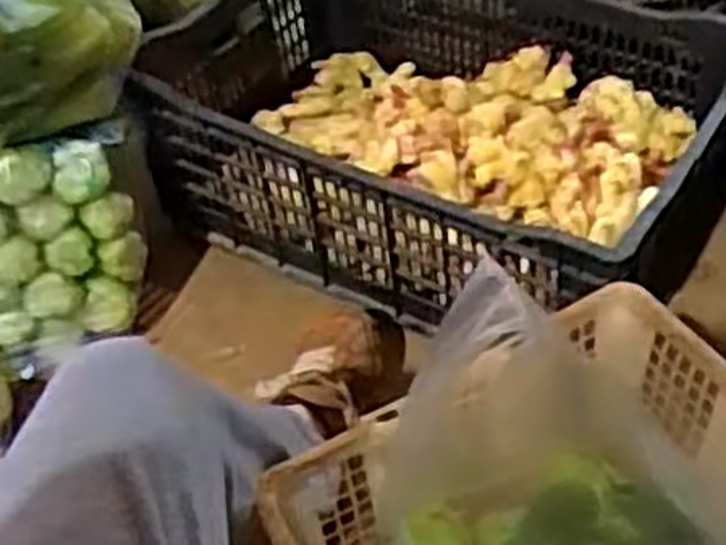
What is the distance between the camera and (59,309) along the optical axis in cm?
112.6

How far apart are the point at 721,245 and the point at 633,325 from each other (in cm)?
40.8

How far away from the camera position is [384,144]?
118.2cm

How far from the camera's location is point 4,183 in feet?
3.437

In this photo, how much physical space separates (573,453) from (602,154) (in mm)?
418

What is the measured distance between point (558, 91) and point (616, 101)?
69 millimetres

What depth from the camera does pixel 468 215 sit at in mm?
985

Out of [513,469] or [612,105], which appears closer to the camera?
[513,469]

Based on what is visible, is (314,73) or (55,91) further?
(314,73)

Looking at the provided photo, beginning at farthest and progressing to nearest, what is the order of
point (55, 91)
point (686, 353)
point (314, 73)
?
point (314, 73) → point (55, 91) → point (686, 353)

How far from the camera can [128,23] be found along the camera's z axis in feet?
3.551

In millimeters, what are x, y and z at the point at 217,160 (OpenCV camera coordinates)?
(-152, -121, 1168)

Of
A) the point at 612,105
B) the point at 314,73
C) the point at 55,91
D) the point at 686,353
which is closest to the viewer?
the point at 686,353

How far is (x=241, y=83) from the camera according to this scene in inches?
48.97

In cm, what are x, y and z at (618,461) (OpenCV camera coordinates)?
(20.6, 15.1, 83.4)

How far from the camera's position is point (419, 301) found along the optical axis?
113.7 cm

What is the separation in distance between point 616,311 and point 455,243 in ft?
0.742

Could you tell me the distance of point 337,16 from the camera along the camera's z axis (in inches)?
55.92

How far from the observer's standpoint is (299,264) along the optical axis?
120.7 cm

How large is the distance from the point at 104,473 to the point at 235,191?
0.651 metres

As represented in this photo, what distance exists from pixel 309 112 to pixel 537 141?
321 mm

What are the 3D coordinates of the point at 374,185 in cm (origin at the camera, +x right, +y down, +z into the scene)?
(1.4, -8.5, 103.1)

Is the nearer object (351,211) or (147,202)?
(351,211)
